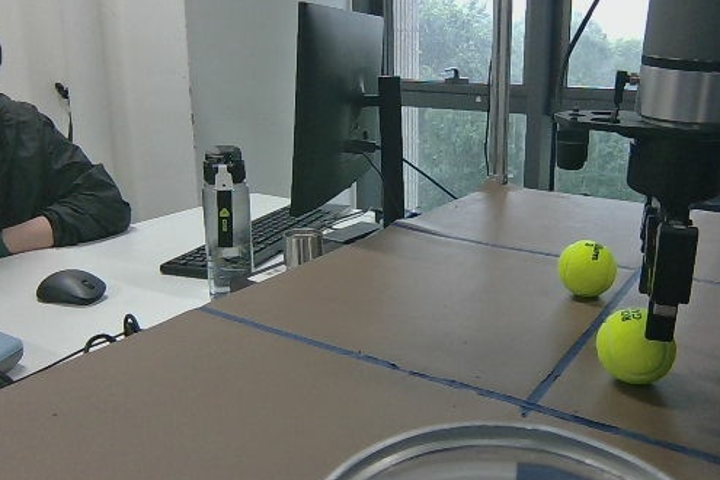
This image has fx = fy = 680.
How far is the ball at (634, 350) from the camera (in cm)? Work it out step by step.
True size: about 6.6 cm
Opposite edges: (605, 319), (660, 377)
Apparent size = sqrt((660 - 605)^2 + (377 - 319)^2) = 80 px
Depth = focal length * true size / apparent size = 680 * 6.6 / 80 = 56.1 cm
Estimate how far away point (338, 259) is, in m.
0.933
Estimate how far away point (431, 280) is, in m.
0.859
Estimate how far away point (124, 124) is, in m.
2.441
